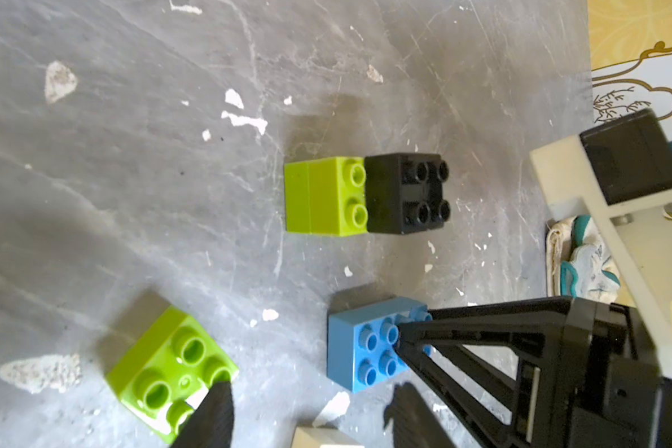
Does the left half of the photo contain less or more of the lime green brick at (174, 363) than the right half?
A. more
B. less
Answer: A. more
Would sliding the lime green brick at (174, 363) a little rightward in the image bring it nearer to the blue brick at (362, 333)?
A. yes
B. no
Answer: A. yes
Should the photographer's focus distance for the lime green brick at (174, 363) be set nearer or farther compared with that for the blue brick at (362, 333)?
A. farther
B. nearer
Answer: B. nearer
